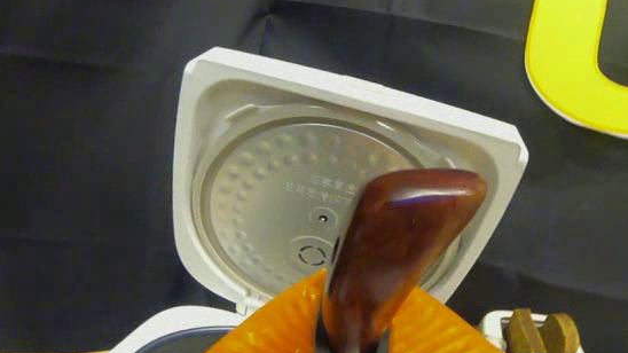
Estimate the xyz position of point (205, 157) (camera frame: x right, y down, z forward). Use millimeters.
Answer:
(-69, -12, 229)

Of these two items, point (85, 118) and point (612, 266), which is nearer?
point (612, 266)

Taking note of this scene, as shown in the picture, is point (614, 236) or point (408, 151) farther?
point (614, 236)

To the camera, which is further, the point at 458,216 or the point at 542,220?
the point at 542,220

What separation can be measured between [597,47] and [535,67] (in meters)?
0.10

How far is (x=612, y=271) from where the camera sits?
1.285 ft

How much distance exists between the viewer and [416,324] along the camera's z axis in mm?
102

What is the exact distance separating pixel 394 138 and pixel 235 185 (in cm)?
10.8

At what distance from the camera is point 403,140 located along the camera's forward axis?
0.20 m

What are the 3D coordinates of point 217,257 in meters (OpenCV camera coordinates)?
(-0.072, 0.070, 0.264)

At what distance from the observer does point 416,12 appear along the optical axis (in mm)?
505

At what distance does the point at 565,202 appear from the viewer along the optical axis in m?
0.43

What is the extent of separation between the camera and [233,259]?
26.5cm

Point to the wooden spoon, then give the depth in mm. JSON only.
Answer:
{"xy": [405, 235], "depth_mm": 76}

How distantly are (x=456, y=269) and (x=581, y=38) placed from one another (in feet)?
1.43

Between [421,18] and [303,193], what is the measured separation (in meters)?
0.43

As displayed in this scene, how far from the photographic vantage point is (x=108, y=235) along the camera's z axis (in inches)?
28.57

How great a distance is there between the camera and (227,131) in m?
0.22
